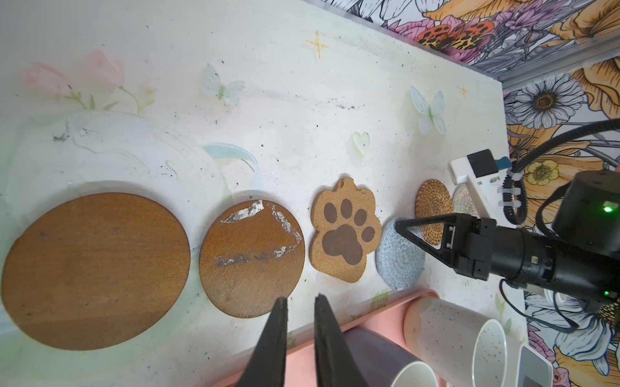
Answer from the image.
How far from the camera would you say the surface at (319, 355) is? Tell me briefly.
74 mm, roughly.

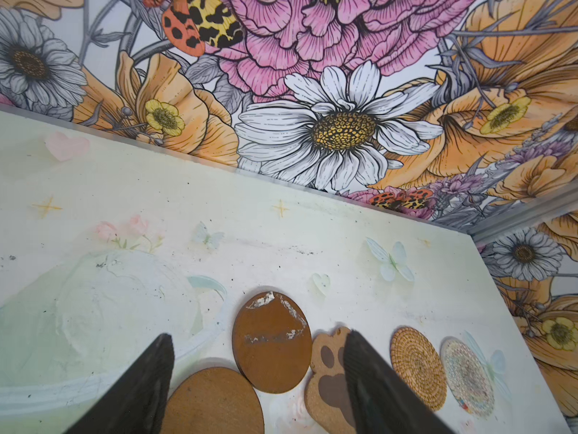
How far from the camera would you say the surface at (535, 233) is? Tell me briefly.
674 mm, roughly.

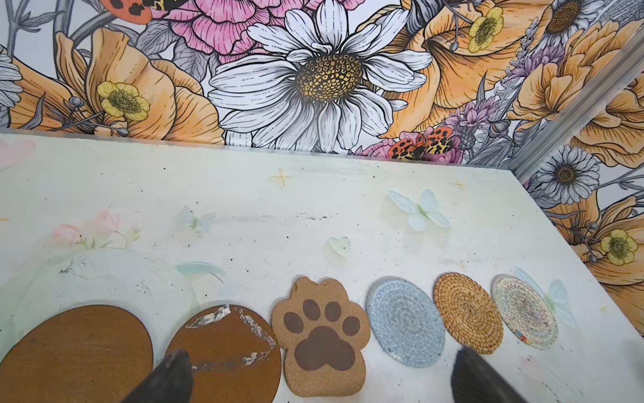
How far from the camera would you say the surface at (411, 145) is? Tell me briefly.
643 mm, roughly.

